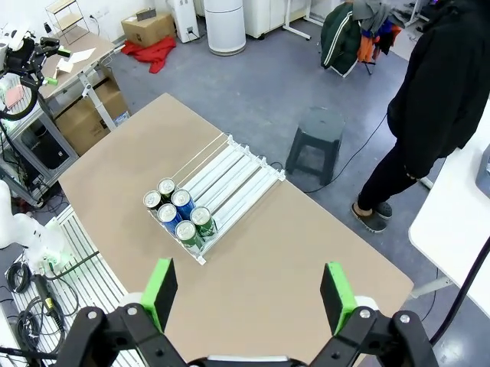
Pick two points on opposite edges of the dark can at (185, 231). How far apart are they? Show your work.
True span ≈ 7.1 cm
Edge pixels: (180, 222), (194, 246)
Span in the image = √((194 − 180)² + (246 − 222)²) = 28 px
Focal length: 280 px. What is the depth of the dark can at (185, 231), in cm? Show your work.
Depth = focal length × true span ÷ span in the image = 280 × 7.1 ÷ 28 = 71.0 cm
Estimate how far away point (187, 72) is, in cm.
250.9
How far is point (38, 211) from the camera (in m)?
1.835
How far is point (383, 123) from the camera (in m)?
2.107
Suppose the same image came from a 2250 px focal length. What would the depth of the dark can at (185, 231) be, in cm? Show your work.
Depth = focal length × true span ÷ span in the image = 2250 × 7.1 ÷ 28 = 570.5 cm
